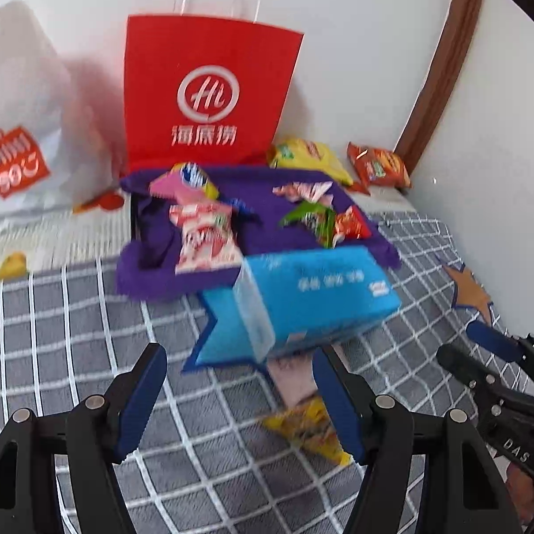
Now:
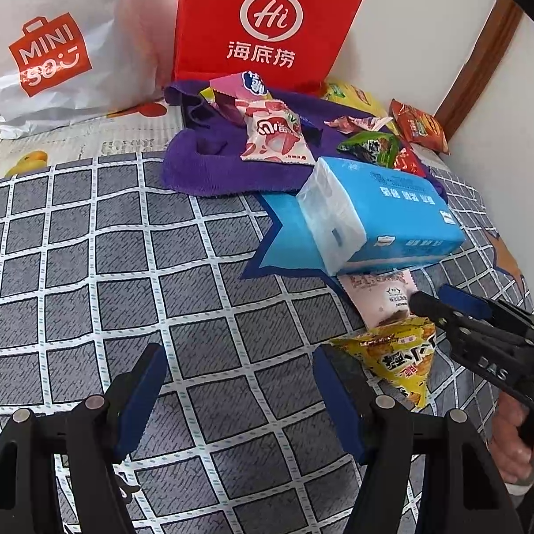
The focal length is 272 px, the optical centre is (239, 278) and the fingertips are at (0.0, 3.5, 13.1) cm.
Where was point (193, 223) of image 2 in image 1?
[143, 328]
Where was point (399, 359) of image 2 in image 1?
[309, 433]
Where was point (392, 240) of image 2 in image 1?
[304, 334]
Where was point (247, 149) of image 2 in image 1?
[180, 261]
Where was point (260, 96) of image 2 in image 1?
[197, 192]
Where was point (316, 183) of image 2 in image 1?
[243, 283]
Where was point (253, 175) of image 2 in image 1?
[188, 282]
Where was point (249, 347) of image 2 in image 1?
[187, 427]
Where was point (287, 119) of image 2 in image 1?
[215, 223]
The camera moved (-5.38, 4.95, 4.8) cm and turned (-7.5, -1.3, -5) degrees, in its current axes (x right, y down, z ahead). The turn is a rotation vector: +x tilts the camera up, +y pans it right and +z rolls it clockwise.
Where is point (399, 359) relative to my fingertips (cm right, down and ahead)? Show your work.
In image 1: (309, 433)
Lens distortion: too large to triangulate
Depth by eye ≈ 14.4 cm
Right of the camera ≈ 10.1 cm
Down from the camera ≈ 5.1 cm
Offset = (right, down, depth) − fingertips = (10.1, 5.1, 14.4) − (0.0, 3.5, 13.1) = (10.1, 1.6, 1.3) cm
Between the fingers? no
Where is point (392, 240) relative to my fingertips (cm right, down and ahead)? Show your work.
In image 1: (304, 334)
Lens distortion: too large to triangulate
Depth by eye ≈ 17.1 cm
Right of the camera ≈ 10.9 cm
Down from the camera ≈ -2.7 cm
Offset = (right, down, depth) − fingertips = (10.9, -2.7, 17.1) − (0.0, 3.5, 13.1) = (10.9, -6.2, 4.0) cm
Between the fingers? no
